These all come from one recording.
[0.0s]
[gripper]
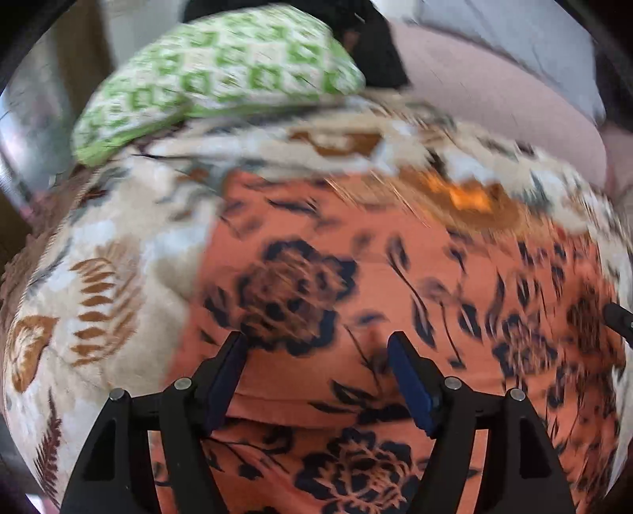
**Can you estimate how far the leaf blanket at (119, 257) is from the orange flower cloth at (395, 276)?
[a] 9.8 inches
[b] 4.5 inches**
a

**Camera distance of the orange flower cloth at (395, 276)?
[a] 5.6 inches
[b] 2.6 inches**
a

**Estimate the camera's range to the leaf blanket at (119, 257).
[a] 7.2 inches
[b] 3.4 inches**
a

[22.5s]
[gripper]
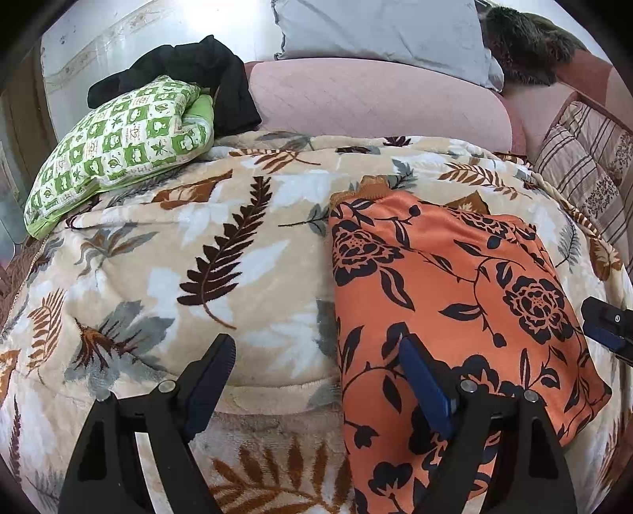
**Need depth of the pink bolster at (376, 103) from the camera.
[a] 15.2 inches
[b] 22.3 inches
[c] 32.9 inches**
a

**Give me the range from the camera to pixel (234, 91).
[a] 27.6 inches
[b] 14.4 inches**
b

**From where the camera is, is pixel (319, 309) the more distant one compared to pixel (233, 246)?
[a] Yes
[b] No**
b

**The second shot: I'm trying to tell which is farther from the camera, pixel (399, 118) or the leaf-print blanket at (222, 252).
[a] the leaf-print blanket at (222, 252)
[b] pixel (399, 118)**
b

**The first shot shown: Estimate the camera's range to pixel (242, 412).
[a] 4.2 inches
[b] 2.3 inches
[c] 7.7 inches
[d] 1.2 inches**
a

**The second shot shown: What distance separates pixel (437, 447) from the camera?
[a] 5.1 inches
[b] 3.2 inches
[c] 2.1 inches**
b

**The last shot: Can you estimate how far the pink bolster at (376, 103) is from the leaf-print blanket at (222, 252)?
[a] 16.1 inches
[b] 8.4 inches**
a

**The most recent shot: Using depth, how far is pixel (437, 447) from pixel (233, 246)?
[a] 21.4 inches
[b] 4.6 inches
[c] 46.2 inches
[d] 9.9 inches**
d

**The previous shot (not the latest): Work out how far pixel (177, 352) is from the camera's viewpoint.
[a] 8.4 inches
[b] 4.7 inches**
b

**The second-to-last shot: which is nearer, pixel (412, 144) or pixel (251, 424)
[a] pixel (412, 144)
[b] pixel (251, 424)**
b

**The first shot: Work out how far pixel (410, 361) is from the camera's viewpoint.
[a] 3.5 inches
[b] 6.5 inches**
a

